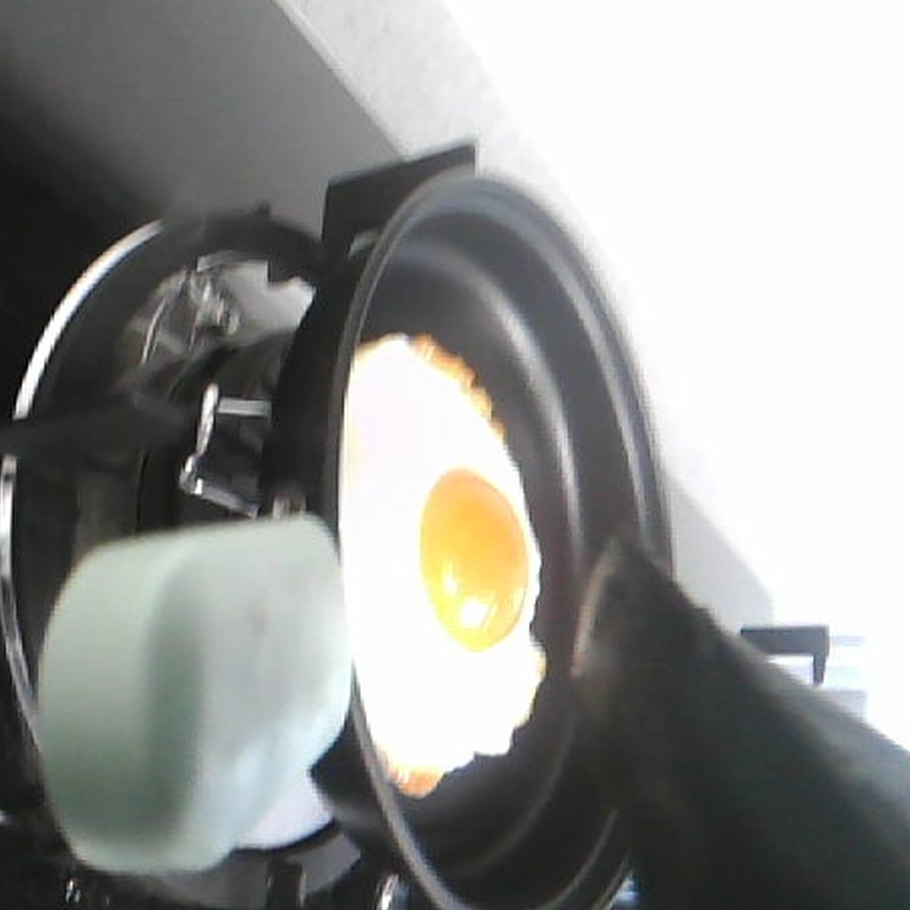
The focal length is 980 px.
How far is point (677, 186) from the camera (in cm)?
51.2
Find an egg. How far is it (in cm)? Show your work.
Pixel: (439, 550)
Edge pixels: (420, 336), (460, 765)
Apparent span = sqrt((460 - 420)^2 + (765 - 336)^2) = 431 px
Physical span: about 9.9 cm
Distance = focal length * physical span / apparent span = 980 * 9.9 / 431 = 22.5 cm
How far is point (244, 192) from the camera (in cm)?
30.1
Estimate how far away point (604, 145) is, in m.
0.50
